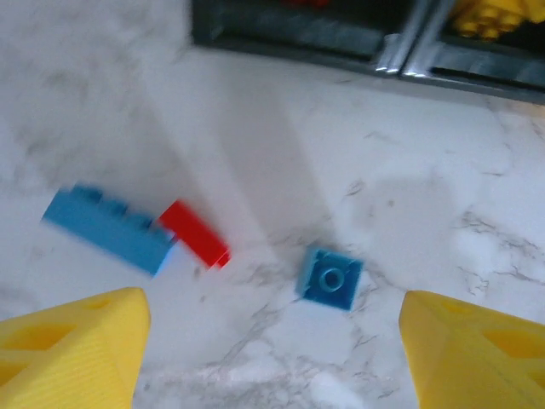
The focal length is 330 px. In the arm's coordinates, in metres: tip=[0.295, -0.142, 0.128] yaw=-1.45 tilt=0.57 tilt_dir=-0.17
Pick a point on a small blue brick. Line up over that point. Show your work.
Small blue brick: pixel (328, 280)
Going straight down, the gripper lands at: (241, 255)
Offset right in the image ≈ 0.050 m
Offset up in the image ≈ -0.013 m
Image right, in the arm's axes = (cos(yaw), sin(yaw)) = (cos(-1.45), sin(-1.45)) = (0.121, -0.993)
Image up, in the arm's axes = (-sin(yaw), cos(yaw)) = (0.993, 0.121)
Move = offset right * image right + offset up * image up = 0.050 * (0.121, -0.993) + (-0.013) * (0.993, 0.121) = (-0.007, -0.051) m
New position = tip + move = (0.295, -0.142) + (-0.007, -0.051) = (0.288, -0.193) m
Distance to move = sqrt((-0.007)^2 + (-0.051)^2) = 0.051 m
Lined up already (within 0.02 m)? 0.051 >= 0.02, so no
